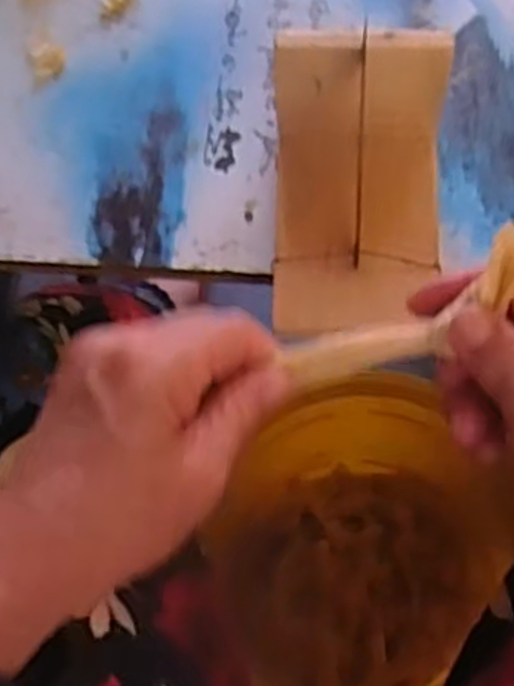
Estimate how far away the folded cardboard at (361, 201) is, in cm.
39.2
